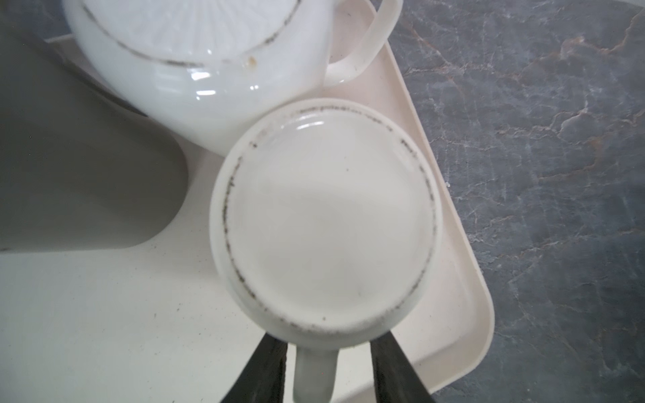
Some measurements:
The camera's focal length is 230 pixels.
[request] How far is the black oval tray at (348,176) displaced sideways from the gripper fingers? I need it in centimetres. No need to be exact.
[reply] I don't see the black oval tray anywhere in the frame.
[request] how much to nudge the hand left or right for the white mug at (209,70)
I need it in centimetres. No need to be exact.
[reply] To line the gripper up with the white mug at (209,70), it needs to move 3 cm to the left.
[request] Does this frame include the grey mug? (Y/N)
[reply] Y
